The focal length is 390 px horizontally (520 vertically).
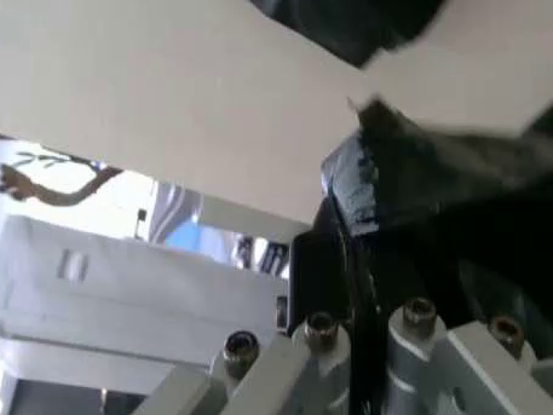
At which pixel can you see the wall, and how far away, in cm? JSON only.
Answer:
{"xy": [156, 105], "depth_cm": 65.0}

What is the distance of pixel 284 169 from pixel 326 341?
2.160 feet

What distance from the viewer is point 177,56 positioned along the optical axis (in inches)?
22.71

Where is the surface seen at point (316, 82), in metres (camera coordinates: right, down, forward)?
(0.060, -0.139, 0.586)

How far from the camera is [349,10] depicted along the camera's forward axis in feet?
1.277

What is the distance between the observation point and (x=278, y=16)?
42.8 cm

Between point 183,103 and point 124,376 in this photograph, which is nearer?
point 183,103

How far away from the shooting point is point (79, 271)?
127.5 cm

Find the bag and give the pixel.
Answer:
(495, 236)

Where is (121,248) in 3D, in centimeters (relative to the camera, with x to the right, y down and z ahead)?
(-51.8, 10.4, 134.3)

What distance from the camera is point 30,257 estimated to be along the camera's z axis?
4.071ft

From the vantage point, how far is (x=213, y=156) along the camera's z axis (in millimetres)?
733

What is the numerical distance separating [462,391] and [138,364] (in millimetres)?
1385

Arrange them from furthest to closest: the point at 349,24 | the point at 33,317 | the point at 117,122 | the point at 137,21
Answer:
1. the point at 33,317
2. the point at 117,122
3. the point at 137,21
4. the point at 349,24

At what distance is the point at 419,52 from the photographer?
529mm

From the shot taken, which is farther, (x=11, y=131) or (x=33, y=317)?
(x=33, y=317)

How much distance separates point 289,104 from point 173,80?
18.0 cm

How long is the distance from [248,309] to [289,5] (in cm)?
112.2

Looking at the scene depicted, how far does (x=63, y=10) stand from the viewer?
53.6cm
